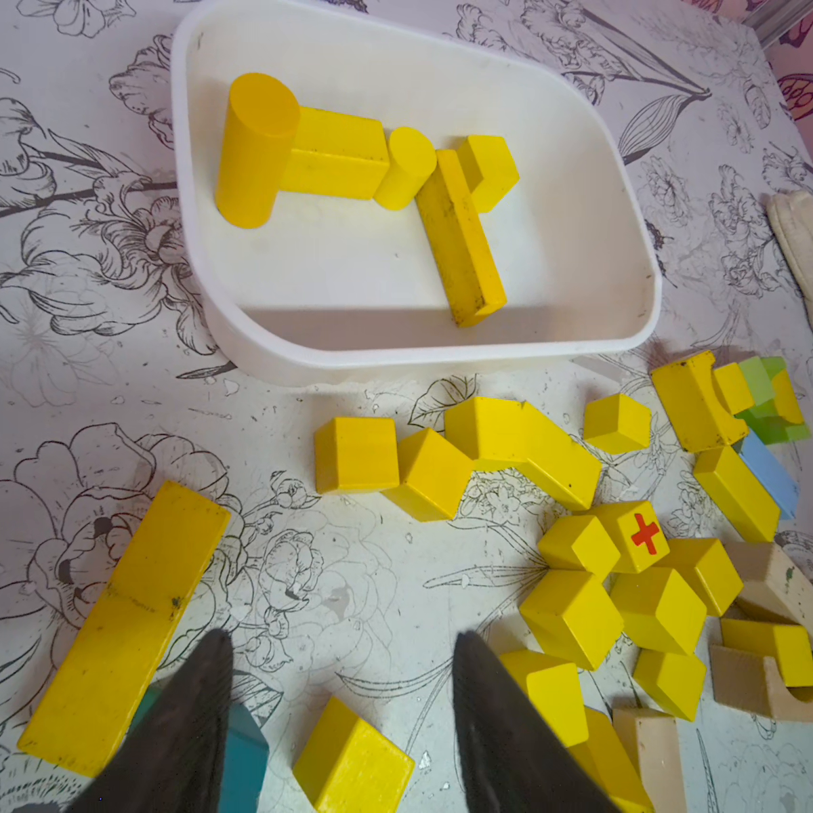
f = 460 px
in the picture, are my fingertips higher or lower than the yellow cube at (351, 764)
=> higher
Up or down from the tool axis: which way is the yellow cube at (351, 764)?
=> down
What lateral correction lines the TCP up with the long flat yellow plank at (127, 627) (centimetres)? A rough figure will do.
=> left: 8 cm
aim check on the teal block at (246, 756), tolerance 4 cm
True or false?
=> false
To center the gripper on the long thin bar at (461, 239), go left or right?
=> right
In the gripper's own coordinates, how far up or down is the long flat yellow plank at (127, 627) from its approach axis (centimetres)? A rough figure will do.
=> down: 5 cm
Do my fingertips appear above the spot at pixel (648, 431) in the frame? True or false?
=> false
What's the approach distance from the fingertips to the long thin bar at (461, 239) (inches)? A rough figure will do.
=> 8 in
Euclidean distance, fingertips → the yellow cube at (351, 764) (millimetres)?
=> 101 mm
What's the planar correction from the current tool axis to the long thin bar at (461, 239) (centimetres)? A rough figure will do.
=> right: 6 cm; up: 5 cm
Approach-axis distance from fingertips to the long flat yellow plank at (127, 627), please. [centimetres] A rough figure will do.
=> 5 cm
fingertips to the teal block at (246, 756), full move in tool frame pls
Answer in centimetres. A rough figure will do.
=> left: 3 cm; down: 8 cm; forward: 2 cm
